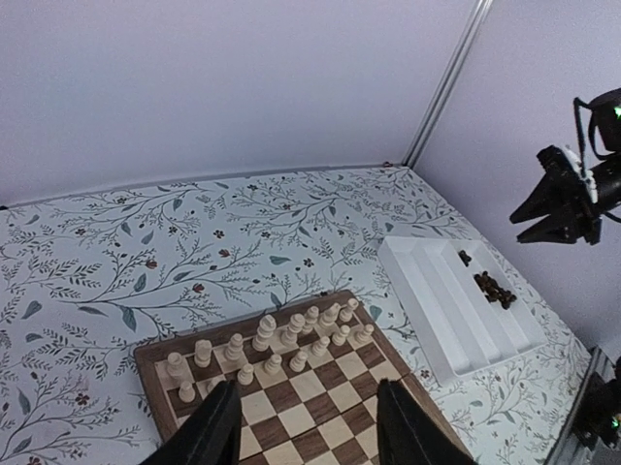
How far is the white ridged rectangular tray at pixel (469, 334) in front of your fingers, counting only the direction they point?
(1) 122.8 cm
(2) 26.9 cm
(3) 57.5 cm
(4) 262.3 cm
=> (2) 26.9 cm
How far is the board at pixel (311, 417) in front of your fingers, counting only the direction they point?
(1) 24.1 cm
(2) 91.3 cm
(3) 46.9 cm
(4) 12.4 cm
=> (4) 12.4 cm
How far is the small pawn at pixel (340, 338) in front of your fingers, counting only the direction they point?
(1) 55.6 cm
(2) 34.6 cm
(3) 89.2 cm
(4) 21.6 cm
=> (4) 21.6 cm
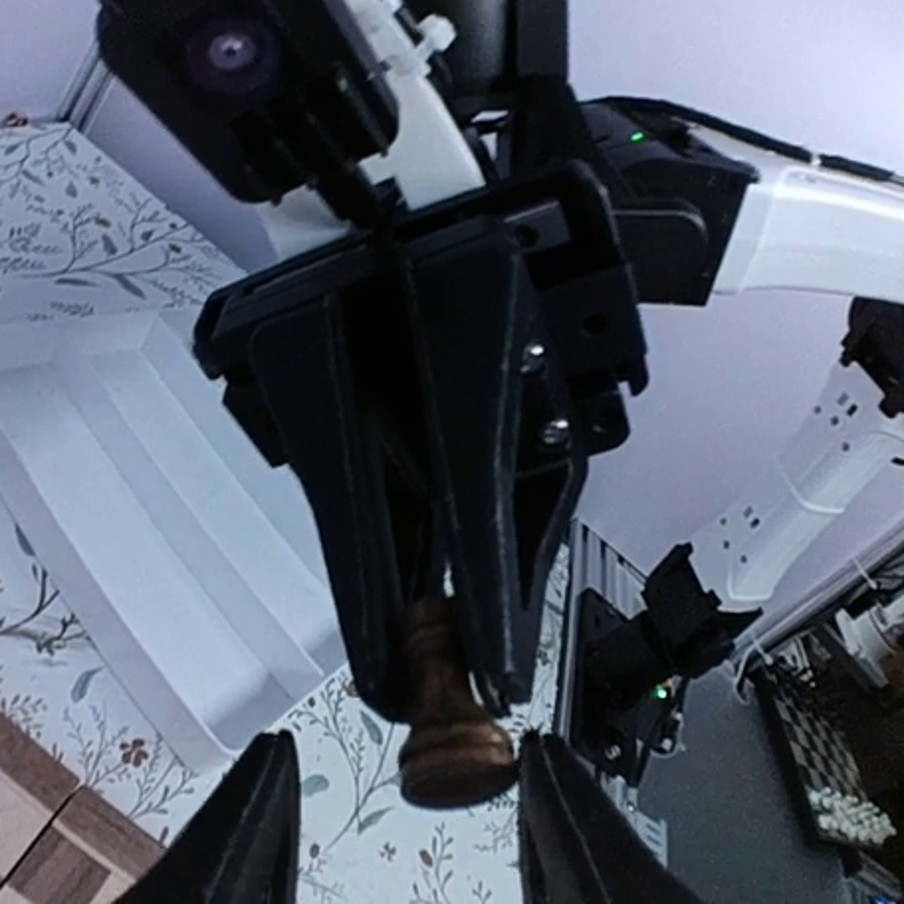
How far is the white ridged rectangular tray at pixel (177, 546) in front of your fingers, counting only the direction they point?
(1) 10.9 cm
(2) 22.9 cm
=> (2) 22.9 cm
